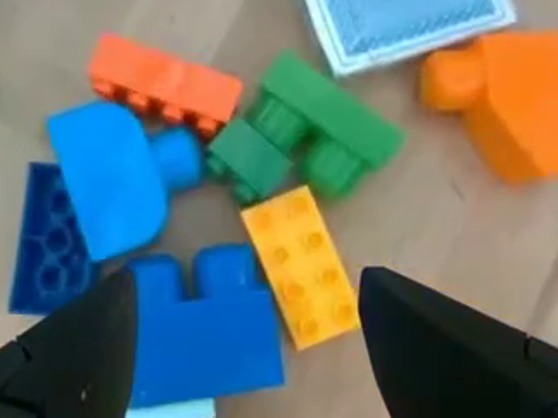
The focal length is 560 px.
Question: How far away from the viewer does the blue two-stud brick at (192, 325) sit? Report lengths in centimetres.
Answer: Roughly 21.6 centimetres.

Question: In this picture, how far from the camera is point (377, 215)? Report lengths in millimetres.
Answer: Roughly 267 millimetres.

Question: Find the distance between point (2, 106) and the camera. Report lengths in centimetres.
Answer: Roughly 24.1 centimetres.

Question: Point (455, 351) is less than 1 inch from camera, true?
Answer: Nope.

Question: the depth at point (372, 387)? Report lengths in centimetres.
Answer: Roughly 25.8 centimetres.

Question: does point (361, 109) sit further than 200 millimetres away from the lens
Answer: Yep.

